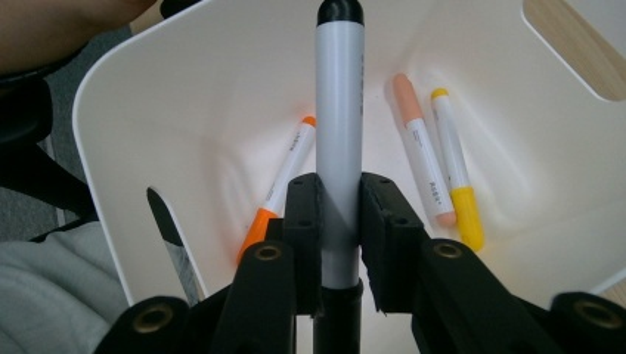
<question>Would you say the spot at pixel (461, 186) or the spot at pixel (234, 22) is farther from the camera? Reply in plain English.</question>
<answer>Between the spot at pixel (461, 186) and the spot at pixel (234, 22), the more distant from the lens is the spot at pixel (461, 186).</answer>
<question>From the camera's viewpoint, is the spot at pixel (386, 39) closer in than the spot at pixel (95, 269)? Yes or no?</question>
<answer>Yes.</answer>
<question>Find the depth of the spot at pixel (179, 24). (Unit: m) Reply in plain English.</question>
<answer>Seen from the camera, the spot at pixel (179, 24) lies at a depth of 0.153 m.</answer>
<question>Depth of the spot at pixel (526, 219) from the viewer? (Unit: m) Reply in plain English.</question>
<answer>The spot at pixel (526, 219) appears at a camera distance of 0.252 m.</answer>
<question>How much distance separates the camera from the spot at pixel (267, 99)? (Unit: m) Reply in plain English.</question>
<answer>Along the camera's viewing axis, the spot at pixel (267, 99) is 0.239 m out.</answer>
